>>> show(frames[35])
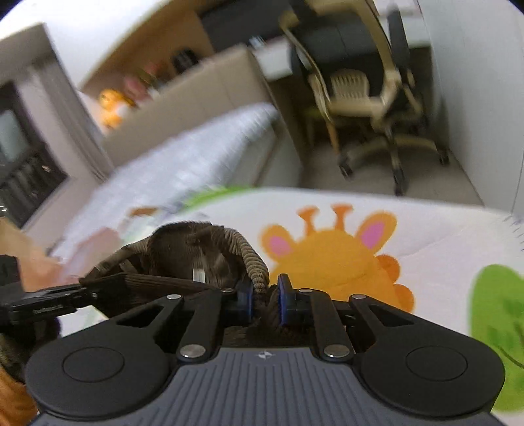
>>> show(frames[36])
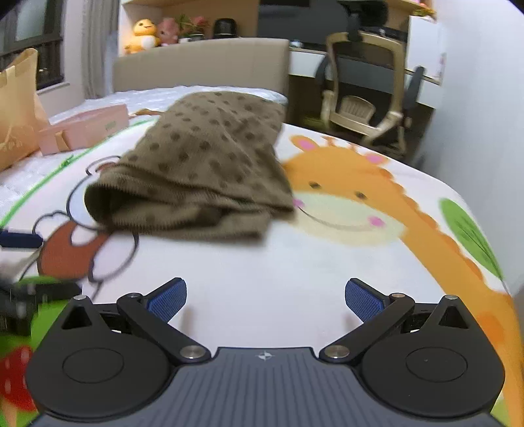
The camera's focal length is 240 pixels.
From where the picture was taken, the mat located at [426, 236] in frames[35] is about 22.8 centimetres away.
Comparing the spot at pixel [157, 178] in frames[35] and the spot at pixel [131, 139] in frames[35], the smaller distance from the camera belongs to the spot at pixel [157, 178] in frames[35].
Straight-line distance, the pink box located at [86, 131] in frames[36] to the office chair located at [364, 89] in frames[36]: 127.9 centimetres.
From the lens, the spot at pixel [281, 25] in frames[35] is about 81.6 centimetres away.
